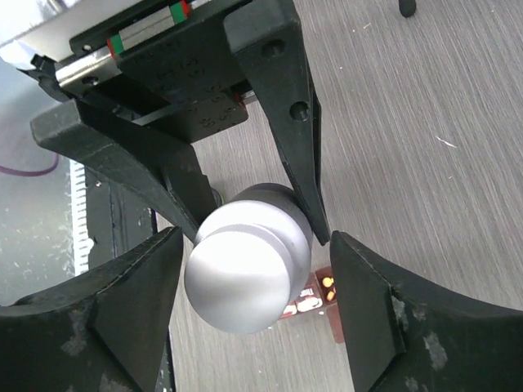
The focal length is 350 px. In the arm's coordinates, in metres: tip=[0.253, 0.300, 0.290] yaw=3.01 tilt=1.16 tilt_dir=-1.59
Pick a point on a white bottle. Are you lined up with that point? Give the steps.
White bottle: pixel (249, 259)
Going straight down, the gripper lands at: (253, 237)
Offset right in the image ≈ 0.006 m
Offset up in the image ≈ -0.011 m
Image right, in the arm's axes = (cos(yaw), sin(yaw)) = (cos(3.01), sin(3.01)) = (-0.991, 0.131)
Image up, in the arm's axes = (-sin(yaw), cos(yaw)) = (-0.131, -0.991)
Move = offset right * image right + offset up * image up = 0.006 * (-0.991, 0.131) + (-0.011) * (-0.131, -0.991) = (-0.005, 0.012) m
Target = tip + move = (0.253, 0.300) + (-0.005, 0.012) = (0.248, 0.312) m
Distance to move = sqrt((-0.005)^2 + 0.012^2) = 0.013 m
Lined up (within 0.02 m)? 0.013 < 0.02, so yes
